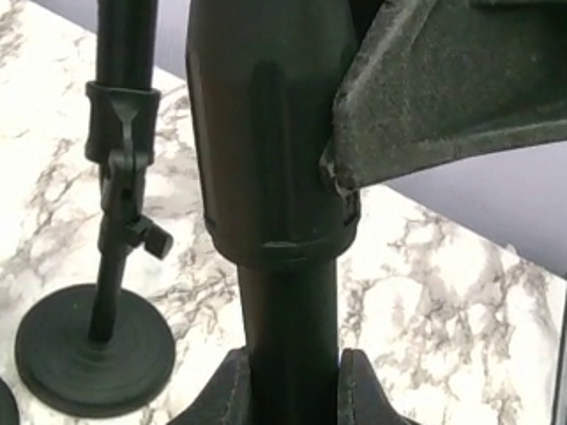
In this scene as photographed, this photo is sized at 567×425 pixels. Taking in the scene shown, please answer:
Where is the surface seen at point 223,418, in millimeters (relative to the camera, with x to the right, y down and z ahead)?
(-9, 30, 100)

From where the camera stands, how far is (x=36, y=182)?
62.5cm

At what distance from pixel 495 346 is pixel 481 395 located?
0.07 metres

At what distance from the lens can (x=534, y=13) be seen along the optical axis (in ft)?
0.38

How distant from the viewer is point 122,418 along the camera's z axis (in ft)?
1.59

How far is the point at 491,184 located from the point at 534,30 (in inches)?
26.74

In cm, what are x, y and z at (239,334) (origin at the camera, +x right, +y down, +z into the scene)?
(-3.6, 10.1, 57.0)

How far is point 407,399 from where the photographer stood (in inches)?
22.51

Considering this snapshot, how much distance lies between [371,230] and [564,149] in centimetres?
22.1

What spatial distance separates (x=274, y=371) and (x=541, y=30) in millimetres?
74

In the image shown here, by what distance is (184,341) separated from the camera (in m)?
0.55

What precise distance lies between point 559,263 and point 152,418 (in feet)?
1.71

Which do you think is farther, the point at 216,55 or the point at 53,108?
the point at 53,108

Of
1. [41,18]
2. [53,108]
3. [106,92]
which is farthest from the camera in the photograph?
[41,18]

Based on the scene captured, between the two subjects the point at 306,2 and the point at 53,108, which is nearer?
the point at 306,2

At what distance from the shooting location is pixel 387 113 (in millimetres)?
104

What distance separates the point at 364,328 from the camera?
0.61 meters

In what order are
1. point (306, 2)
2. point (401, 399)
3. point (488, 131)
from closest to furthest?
point (306, 2) < point (488, 131) < point (401, 399)

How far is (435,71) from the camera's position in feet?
0.35

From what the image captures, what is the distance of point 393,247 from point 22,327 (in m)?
0.36

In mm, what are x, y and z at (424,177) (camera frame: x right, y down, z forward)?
(163, -40, 795)

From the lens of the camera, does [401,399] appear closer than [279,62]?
No

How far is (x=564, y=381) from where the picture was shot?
2.081 feet
